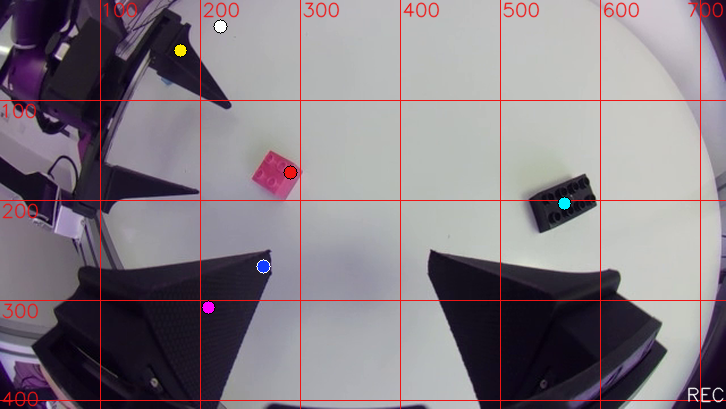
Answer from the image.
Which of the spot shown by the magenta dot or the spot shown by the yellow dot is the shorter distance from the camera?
The spot shown by the magenta dot
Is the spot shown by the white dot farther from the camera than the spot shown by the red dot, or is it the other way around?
The spot shown by the white dot
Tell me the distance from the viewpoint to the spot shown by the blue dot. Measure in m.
Approx. 0.10 meters
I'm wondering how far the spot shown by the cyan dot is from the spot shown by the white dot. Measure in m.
Approx. 0.57 meters
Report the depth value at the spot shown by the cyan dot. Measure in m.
Approx. 0.16 meters
